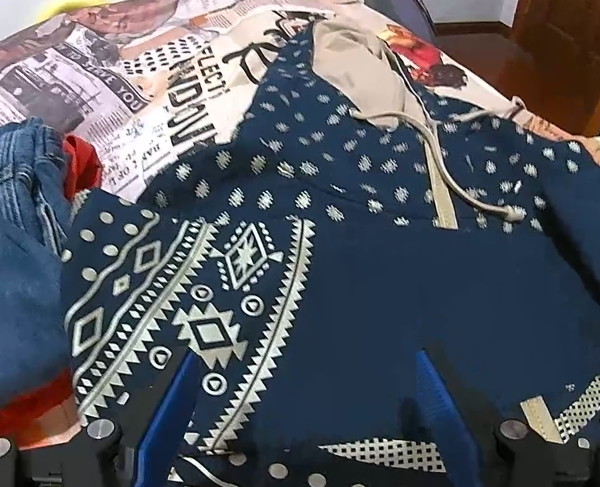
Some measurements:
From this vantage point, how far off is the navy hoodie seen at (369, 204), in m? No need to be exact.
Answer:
0.25 metres
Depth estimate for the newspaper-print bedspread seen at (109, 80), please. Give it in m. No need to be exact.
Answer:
0.43 metres
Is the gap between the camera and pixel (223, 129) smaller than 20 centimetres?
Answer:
No
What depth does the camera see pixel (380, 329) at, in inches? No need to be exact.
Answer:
8 inches
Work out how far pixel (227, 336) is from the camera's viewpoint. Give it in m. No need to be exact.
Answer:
0.19 metres
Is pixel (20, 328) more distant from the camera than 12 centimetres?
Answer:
Yes
